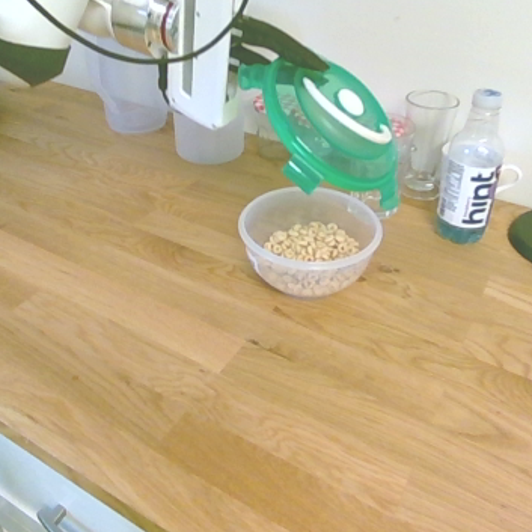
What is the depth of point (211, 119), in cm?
63.5
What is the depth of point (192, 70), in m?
0.615
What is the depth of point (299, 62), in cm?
55.1
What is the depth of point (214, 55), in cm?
58.9
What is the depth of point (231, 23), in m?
0.569
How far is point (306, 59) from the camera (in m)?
0.545
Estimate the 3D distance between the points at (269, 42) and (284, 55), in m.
0.019
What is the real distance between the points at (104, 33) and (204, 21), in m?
0.128
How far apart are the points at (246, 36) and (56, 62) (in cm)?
18.4
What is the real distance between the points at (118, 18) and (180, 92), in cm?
9.9
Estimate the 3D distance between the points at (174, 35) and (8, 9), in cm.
15.7
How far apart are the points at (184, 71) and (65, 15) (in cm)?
13.2
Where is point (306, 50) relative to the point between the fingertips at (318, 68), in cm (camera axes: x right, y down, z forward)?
-1.1, -1.7, 0.2
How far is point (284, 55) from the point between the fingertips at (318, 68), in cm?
3.5
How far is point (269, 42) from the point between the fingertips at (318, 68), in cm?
5.3
